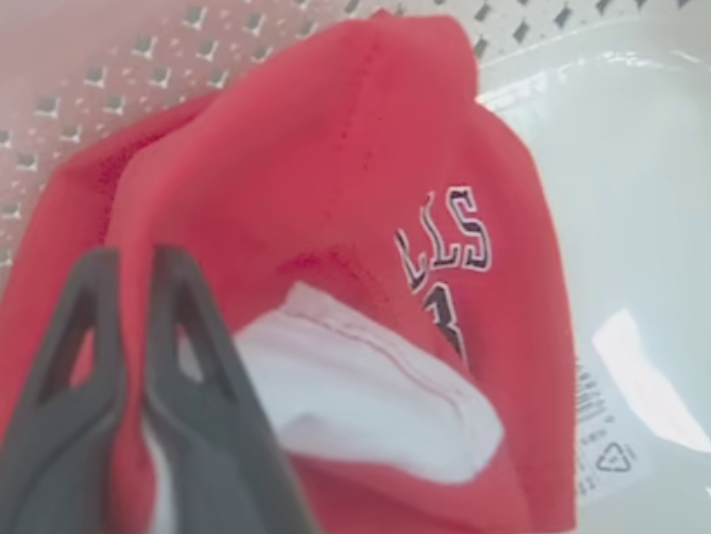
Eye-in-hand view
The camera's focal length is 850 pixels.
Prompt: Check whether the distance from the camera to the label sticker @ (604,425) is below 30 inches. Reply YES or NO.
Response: YES

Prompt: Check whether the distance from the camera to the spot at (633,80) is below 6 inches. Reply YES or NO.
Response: NO

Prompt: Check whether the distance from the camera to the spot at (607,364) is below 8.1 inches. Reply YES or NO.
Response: NO

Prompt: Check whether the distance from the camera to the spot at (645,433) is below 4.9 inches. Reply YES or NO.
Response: NO

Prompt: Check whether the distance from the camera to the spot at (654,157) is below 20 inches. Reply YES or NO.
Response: YES

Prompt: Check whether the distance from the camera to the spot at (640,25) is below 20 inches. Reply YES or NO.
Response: YES

